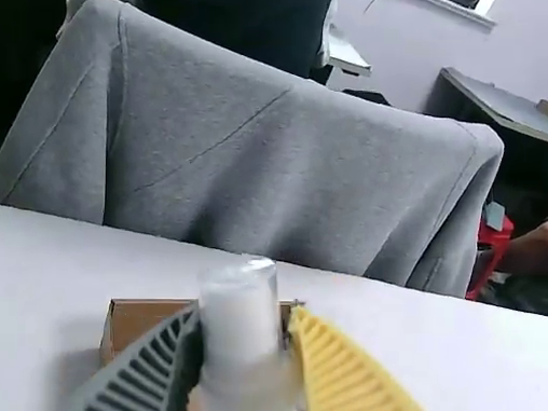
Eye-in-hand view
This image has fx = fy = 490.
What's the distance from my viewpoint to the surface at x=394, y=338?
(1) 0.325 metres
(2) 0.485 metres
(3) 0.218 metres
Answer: (2) 0.485 metres
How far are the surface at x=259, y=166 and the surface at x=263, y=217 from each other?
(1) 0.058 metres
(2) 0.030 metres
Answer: (1) 0.058 metres
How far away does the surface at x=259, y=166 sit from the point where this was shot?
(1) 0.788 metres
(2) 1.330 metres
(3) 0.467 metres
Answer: (3) 0.467 metres
